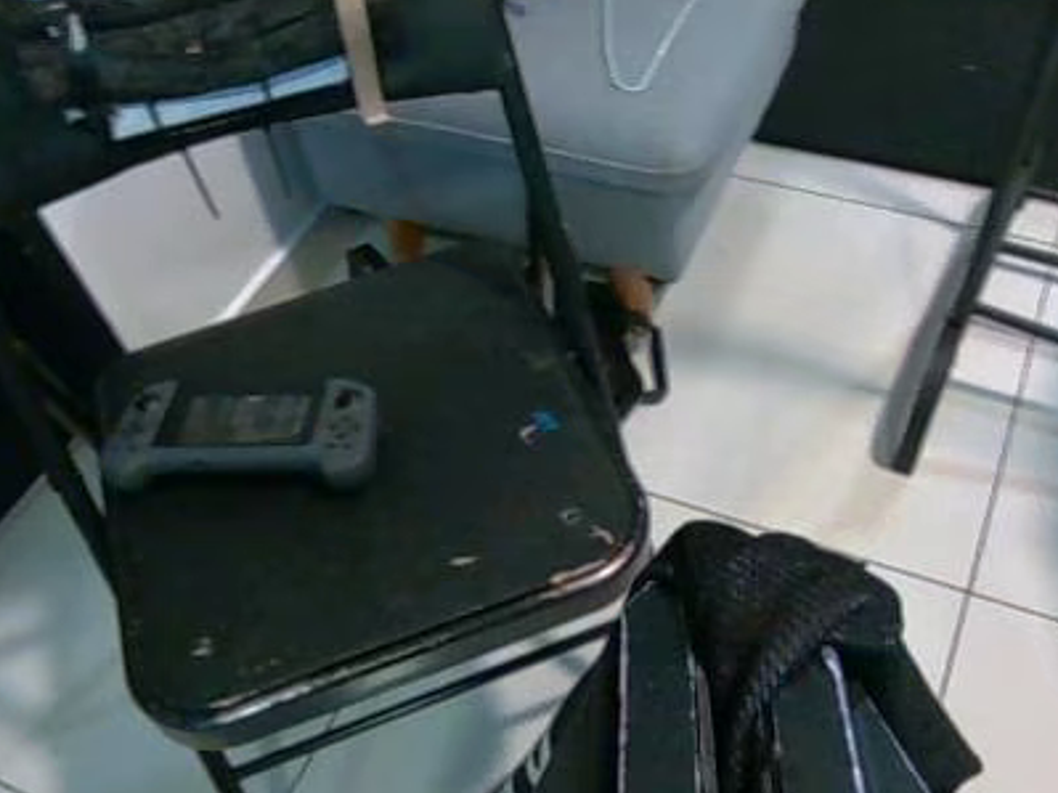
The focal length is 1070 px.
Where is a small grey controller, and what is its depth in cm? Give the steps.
Location: (319, 436)
Opposite edges: (112, 434), (375, 434)
Size in the image = 375 - 112 = 263 px
True size ≈ 19.5 cm
Depth = focal length * true size / size in the image = 1070 * 19.5 / 263 = 79.3 cm
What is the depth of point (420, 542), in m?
0.739
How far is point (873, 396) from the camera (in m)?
1.203
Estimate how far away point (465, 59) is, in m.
0.737
